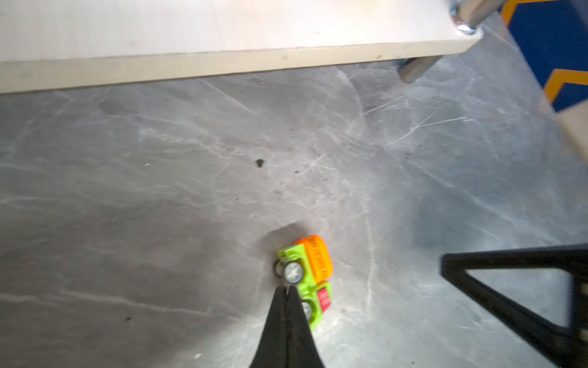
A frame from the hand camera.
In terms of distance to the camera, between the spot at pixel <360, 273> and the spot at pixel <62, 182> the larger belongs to the spot at pixel <360, 273>.
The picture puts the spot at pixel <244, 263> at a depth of 15 centimetres.
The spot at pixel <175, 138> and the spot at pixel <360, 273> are 18 centimetres apart.
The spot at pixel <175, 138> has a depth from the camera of 16 centimetres.
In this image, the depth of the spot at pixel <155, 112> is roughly 16 centimetres.
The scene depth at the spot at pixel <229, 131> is 17 centimetres.
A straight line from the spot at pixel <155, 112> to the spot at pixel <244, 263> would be 13 centimetres long.
